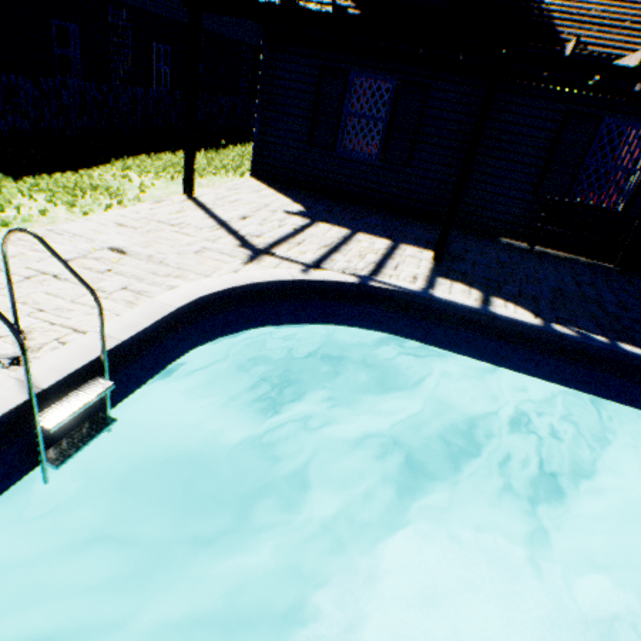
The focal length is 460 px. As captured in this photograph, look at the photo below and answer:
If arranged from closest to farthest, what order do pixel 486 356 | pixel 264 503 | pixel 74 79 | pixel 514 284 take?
pixel 264 503, pixel 486 356, pixel 514 284, pixel 74 79

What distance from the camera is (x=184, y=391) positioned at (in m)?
5.34

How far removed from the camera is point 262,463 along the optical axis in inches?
249

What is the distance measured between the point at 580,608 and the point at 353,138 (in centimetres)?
969

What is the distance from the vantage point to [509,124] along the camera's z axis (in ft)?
31.6

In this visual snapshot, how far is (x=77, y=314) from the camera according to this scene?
4.18 meters

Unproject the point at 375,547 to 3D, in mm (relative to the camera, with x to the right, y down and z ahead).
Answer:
(666, 2802, 5405)

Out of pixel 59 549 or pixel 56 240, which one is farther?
pixel 56 240

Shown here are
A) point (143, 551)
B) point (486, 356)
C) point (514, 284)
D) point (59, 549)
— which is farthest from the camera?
point (514, 284)

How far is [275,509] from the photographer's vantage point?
5.64m

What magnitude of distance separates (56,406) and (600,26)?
35.5 feet

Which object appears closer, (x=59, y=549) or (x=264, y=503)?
(x=59, y=549)

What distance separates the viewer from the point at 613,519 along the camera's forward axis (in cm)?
657

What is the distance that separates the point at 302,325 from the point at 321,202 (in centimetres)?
480

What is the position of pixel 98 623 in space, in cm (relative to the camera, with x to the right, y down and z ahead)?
(-212, 289, 404)

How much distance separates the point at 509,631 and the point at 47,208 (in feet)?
26.5

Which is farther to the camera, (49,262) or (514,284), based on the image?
(514,284)

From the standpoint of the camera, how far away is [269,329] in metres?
6.13

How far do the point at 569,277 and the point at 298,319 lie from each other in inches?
210

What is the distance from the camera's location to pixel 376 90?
10.4 m

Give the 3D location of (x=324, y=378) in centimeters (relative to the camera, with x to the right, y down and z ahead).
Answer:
(4, 90, 688)

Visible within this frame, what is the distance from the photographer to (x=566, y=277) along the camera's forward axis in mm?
8476

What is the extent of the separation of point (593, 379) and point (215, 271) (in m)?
5.02
